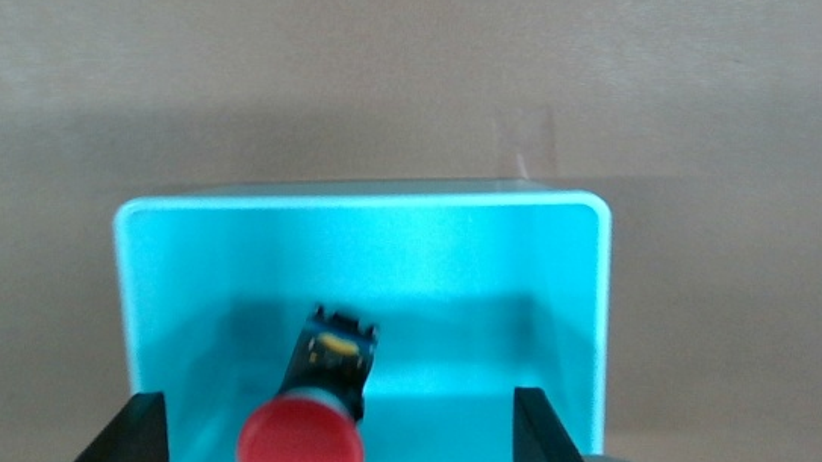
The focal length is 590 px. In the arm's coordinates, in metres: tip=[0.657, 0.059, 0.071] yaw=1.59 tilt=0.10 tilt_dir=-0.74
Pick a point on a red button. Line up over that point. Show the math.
Red button: pixel (305, 443)
Going straight down, the gripper lands at: (370, 294)
Gap right in the image ≈ -0.014 m
Gap up in the image ≈ -0.021 m
Image right, in the arm's axes = (cos(yaw), sin(yaw)) = (cos(1.59), sin(1.59)) = (-0.019, 1.000)
Image up, in the arm's axes = (-sin(yaw), cos(yaw)) = (-1.000, -0.019)
Move = gap right × image right + gap up × image up = -0.014 × (-0.019, 1.000) + (-0.021) × (-1.000, -0.019) = (0.021, -0.014) m
New position = tip + move = (0.657, 0.059) + (0.021, -0.014) = (0.678, 0.045) m
Distance to move = √(0.021² + (-0.014)²) = 0.025 m
Lined up already (within 0.02 m)? 0.025 ≥ 0.02, so no
